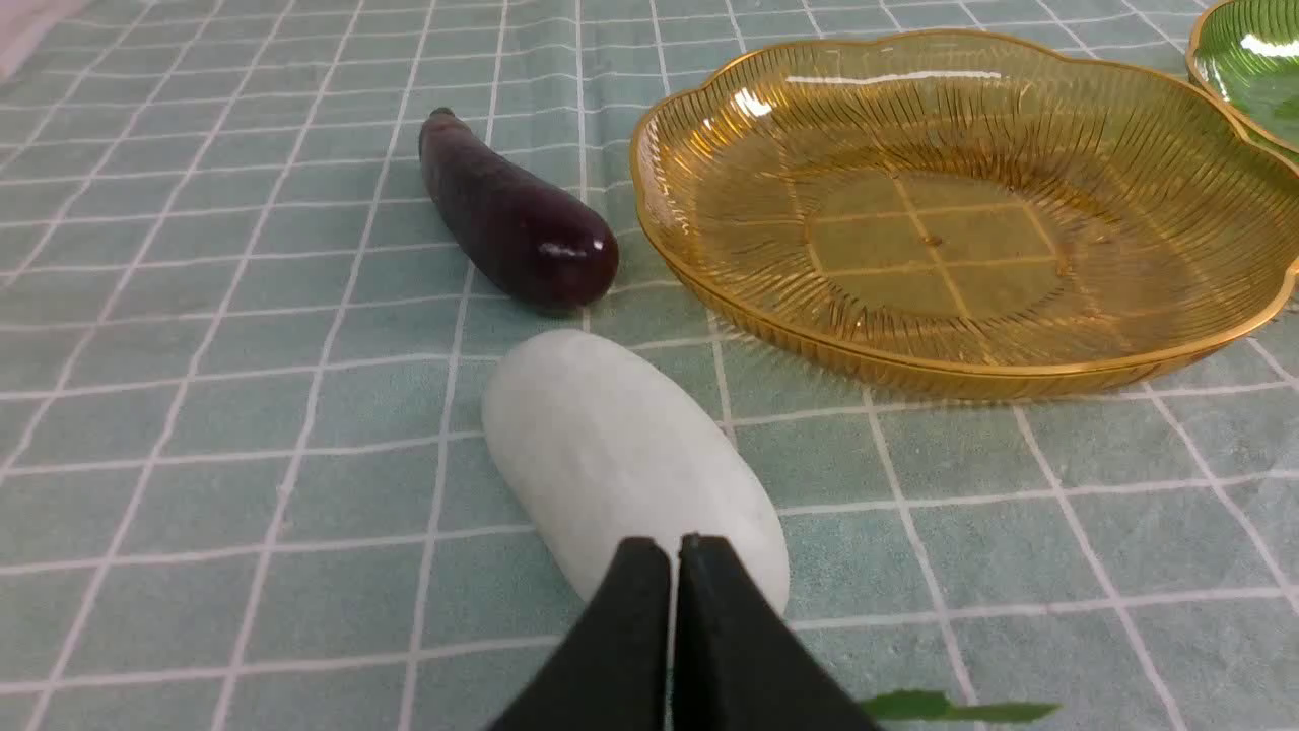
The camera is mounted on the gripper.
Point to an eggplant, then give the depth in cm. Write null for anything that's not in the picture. 514,214, 32.7 centimetres
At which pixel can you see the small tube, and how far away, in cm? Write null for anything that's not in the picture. null
